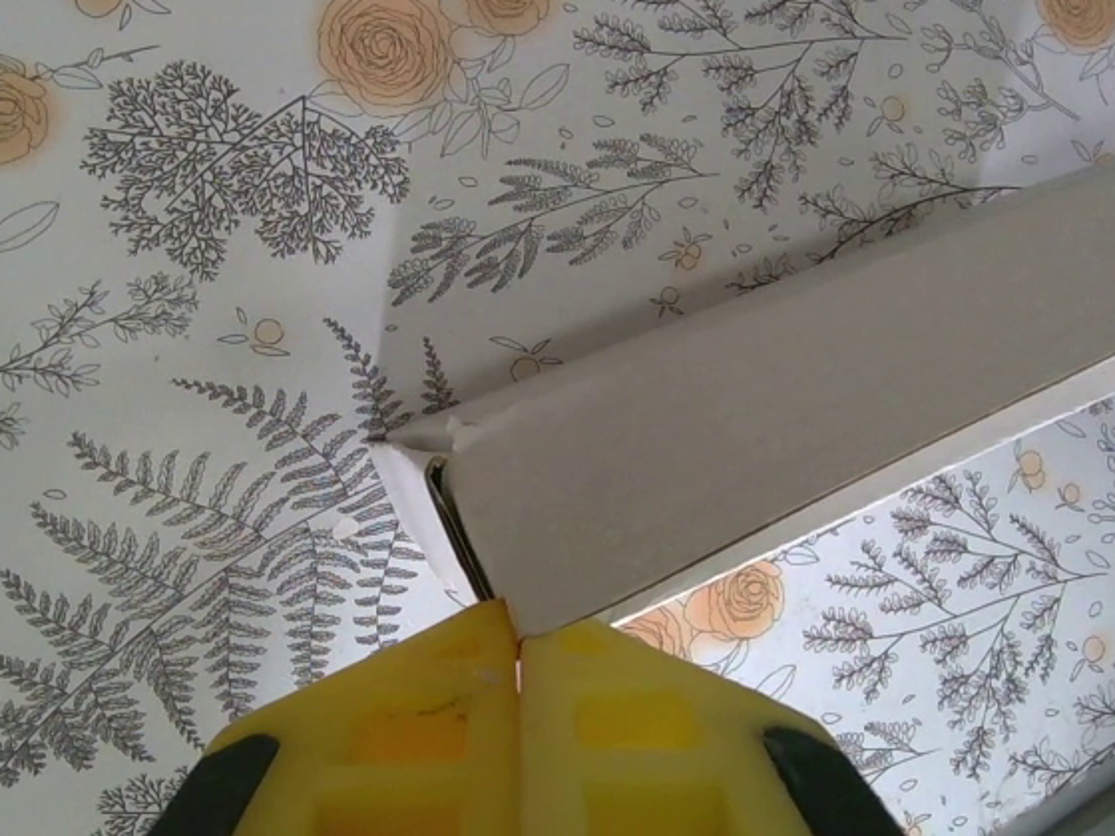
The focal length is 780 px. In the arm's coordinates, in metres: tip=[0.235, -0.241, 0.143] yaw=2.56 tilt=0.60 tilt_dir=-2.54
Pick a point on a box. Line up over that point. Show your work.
Box: pixel (600, 488)
Where the gripper would land: (403, 532)
Error right in the picture ~ 0.016 m
Error up in the picture ~ 0.018 m
Picture right, in the arm's axes = (cos(yaw), sin(yaw)) = (cos(2.56), sin(2.56)) = (-0.836, 0.549)
Picture up, in the arm's axes = (-sin(yaw), cos(yaw)) = (-0.549, -0.836)
Move = error right * picture right + error up * picture up = 0.016 * (-0.836, 0.549) + 0.018 * (-0.549, -0.836) = (-0.023, -0.006) m
Target = tip + move = (0.235, -0.241) + (-0.023, -0.006) = (0.212, -0.247) m
Length of the move = sqrt((-0.023)**2 + (-0.006)**2) = 0.024 m
Lined up before moving (within 0.02 m)? 0.024 >= 0.02, so no
